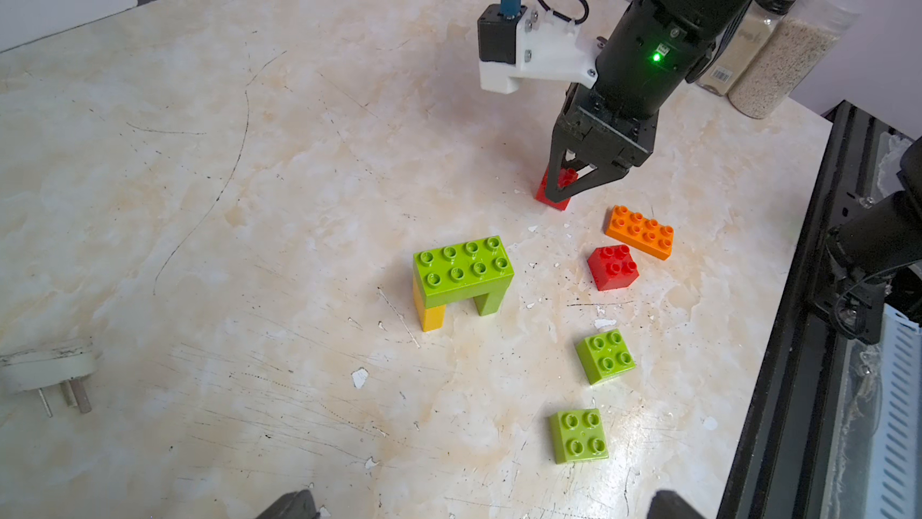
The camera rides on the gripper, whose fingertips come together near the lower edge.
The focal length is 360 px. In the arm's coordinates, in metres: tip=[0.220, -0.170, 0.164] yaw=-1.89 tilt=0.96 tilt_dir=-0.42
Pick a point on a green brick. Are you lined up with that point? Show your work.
Green brick: at (576, 426)
Going straight down, the gripper lands at: (441, 512)
Gap right in the picture ≈ 0.089 m
Gap up in the picture ≈ 0.048 m
Picture right, in the arm's axes = (cos(yaw), sin(yaw)) = (cos(-1.89), sin(-1.89)) = (-0.314, -0.949)
Picture up, in the arm's axes = (-sin(yaw), cos(yaw)) = (0.949, -0.314)
Move = gap right × picture right + gap up × picture up = 0.089 × (-0.314, -0.949) + 0.048 × (0.949, -0.314) = (0.018, -0.100) m
New position = tip + move = (0.220, -0.170) + (0.018, -0.100) = (0.238, -0.270) m
Distance to move = √(0.018² + (-0.100)²) = 0.102 m
Lined up (within 0.02 m)? 0.102 ≥ 0.02, so no
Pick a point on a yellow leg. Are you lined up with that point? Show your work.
Yellow leg: at (433, 316)
Going straight down, the gripper lands at: (441, 512)
Gap right in the picture ≈ -0.011 m
Gap up in the picture ≈ 0.120 m
Picture right, in the arm's axes = (cos(yaw), sin(yaw)) = (cos(-1.89), sin(-1.89)) = (-0.314, -0.949)
Picture up, in the arm's axes = (-sin(yaw), cos(yaw)) = (0.949, -0.314)
Move = gap right × picture right + gap up × picture up = -0.011 × (-0.314, -0.949) + 0.120 × (0.949, -0.314) = (0.117, -0.027) m
New position = tip + move = (0.220, -0.170) + (0.117, -0.027) = (0.337, -0.197) m
Distance to move = √(0.117² + (-0.027)²) = 0.120 m
Lined up (within 0.02 m)? 0.120 ≥ 0.02, so no
